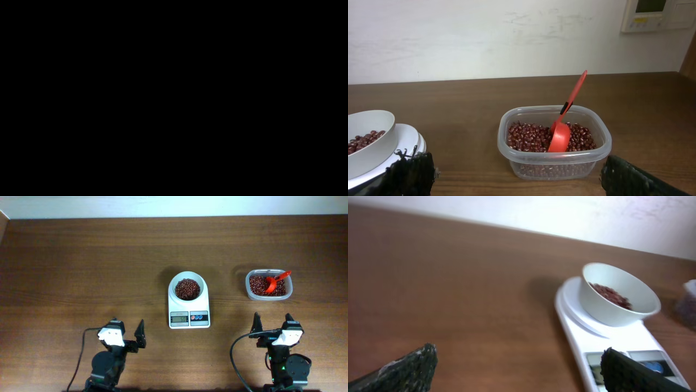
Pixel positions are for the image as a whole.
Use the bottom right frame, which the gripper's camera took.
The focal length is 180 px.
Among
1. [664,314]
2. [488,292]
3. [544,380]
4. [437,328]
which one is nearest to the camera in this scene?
[544,380]

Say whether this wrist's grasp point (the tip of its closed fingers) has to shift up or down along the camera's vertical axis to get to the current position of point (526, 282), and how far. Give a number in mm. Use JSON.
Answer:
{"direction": "up", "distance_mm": 58}

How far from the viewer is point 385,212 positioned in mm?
470

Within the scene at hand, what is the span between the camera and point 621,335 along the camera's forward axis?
10.26 inches

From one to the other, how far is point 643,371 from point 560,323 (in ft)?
0.772

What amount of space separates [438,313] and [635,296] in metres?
0.323

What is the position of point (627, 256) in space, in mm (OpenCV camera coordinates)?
(375, -134, 627)

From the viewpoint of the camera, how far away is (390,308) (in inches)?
9.88

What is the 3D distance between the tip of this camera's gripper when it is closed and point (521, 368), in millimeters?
145

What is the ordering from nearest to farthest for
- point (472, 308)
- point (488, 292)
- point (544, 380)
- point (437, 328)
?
point (544, 380) → point (437, 328) → point (472, 308) → point (488, 292)

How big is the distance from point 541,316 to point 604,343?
0.343 ft

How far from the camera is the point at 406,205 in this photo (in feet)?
1.613

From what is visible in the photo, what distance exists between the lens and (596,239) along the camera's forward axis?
64.4cm

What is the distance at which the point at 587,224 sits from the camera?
60.4cm

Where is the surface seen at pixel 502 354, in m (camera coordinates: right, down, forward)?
(-0.027, 0.080, 0.235)

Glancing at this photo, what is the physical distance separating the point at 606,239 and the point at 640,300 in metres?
0.431

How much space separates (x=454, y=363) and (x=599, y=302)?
20.4 centimetres

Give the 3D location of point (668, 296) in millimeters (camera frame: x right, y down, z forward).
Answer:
(388, 7, 464)

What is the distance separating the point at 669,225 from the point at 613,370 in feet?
2.653

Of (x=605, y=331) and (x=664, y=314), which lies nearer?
(x=605, y=331)

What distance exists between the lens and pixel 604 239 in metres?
0.652

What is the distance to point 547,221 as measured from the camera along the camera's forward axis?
0.577 m

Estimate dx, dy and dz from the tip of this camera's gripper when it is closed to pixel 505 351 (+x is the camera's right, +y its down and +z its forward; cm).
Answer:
(-2.3, 4.4, 14.4)

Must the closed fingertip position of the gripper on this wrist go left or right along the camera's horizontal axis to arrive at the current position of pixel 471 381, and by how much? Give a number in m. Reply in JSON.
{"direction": "left", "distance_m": 0.058}

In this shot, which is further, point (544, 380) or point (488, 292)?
point (488, 292)

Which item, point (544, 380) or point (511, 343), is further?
point (511, 343)

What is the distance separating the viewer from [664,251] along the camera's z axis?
72.6cm
